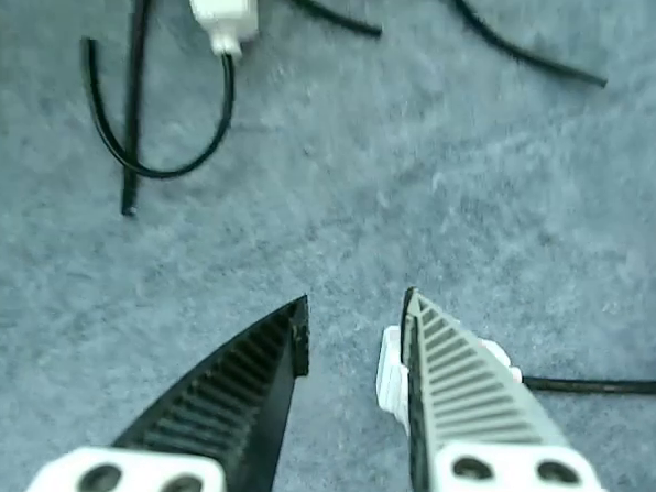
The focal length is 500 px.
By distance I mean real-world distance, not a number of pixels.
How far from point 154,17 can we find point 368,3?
8.4cm

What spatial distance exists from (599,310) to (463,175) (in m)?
0.080

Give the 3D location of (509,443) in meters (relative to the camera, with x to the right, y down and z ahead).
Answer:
(0.029, 0.032, 0.080)

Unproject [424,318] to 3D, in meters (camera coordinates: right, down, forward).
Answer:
(0.024, 0.018, 0.123)

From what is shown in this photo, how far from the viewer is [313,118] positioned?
0.654 ft

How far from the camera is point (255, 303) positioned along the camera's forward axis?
0.212 metres

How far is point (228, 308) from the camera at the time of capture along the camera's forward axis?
0.698 feet

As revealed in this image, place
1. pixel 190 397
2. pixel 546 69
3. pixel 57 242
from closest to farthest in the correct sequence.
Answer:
1. pixel 190 397
2. pixel 546 69
3. pixel 57 242

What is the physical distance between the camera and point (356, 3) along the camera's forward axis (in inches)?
7.55

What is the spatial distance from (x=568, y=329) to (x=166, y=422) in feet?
0.575

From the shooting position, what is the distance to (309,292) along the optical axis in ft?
0.688

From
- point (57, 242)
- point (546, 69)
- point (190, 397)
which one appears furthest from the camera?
point (57, 242)

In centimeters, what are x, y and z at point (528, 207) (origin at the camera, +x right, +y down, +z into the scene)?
(8.1, -1.6, 20.0)

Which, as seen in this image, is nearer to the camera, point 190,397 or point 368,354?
point 190,397

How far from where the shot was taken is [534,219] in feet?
0.658

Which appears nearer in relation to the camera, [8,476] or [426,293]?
[426,293]

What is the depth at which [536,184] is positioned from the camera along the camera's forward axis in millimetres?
199

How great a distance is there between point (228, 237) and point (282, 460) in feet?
0.332

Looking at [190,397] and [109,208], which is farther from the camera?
[109,208]

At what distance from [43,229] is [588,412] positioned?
243 millimetres

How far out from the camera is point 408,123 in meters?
0.198

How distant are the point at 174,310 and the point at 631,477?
20.9 centimetres

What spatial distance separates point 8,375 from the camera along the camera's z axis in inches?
8.74
